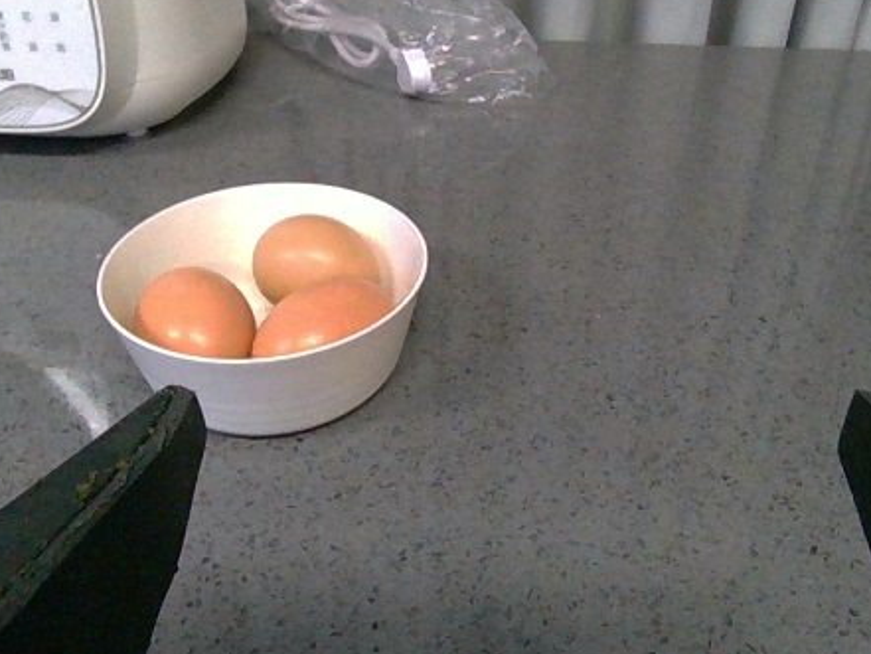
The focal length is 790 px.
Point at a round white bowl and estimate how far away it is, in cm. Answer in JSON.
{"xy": [299, 392], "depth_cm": 25.7}
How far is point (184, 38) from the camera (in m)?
0.47
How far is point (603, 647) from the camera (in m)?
0.21
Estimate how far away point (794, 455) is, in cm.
27.4
